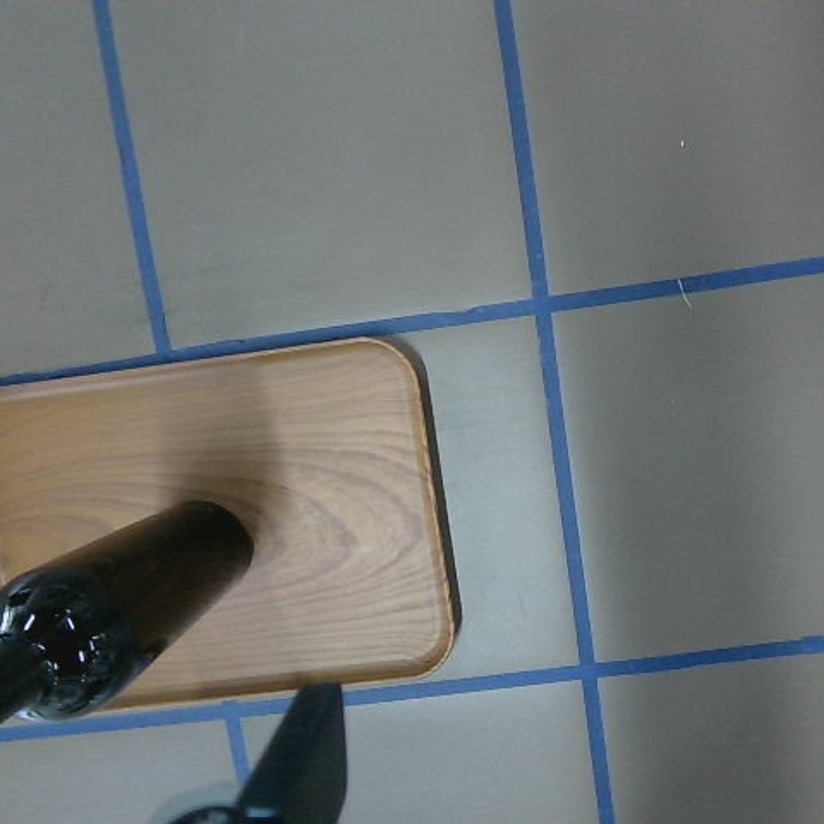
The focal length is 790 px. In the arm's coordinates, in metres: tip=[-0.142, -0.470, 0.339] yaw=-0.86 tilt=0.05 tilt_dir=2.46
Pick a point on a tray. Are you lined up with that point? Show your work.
Tray: at (302, 438)
Going straight down, the gripper lands at: (568, 442)
Error right in the picture ≈ -0.170 m
Error up in the picture ≈ 0.004 m
Picture right, in the arm's axes = (cos(yaw), sin(yaw)) = (cos(-0.86), sin(-0.86)) = (0.652, -0.758)
Picture up, in the arm's axes = (-sin(yaw), cos(yaw)) = (0.758, 0.652)
Move = error right × picture right + error up × picture up = -0.170 × (0.652, -0.758) + 0.004 × (0.758, 0.652) = (-0.108, 0.131) m
Goal = tip + move = (-0.142, -0.470) + (-0.108, 0.131) = (-0.250, -0.339) m
Distance to move = √((-0.108)² + 0.131²) = 0.170 m
Lined up (within 0.02 m)? 0.170 ≥ 0.02, so no
